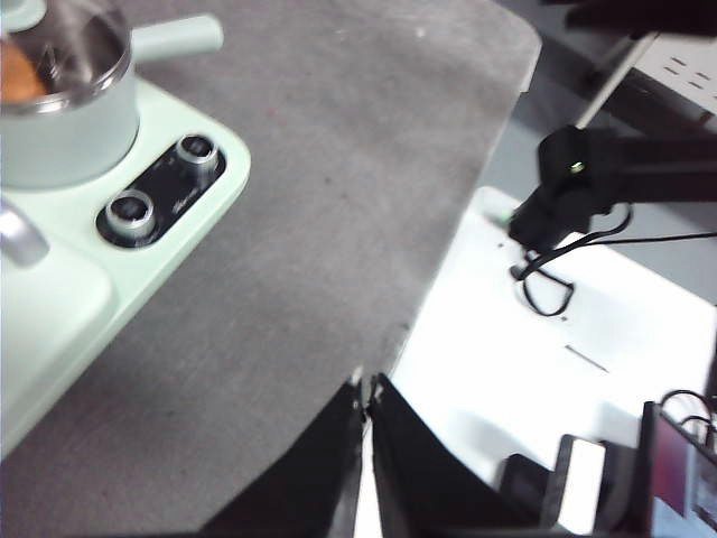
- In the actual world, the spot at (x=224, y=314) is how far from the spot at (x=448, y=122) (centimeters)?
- I'd say 39.5 centimeters.
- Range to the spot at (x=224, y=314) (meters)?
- I'd estimate 0.442 meters.
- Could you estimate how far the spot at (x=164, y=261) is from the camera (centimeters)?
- The camera is 38.6 centimeters from the spot at (x=164, y=261).
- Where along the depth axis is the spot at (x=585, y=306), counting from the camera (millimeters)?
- That's 565 millimeters.
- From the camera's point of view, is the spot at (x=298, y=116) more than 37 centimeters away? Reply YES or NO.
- YES
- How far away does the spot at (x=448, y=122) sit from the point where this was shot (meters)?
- 0.666 meters, roughly.
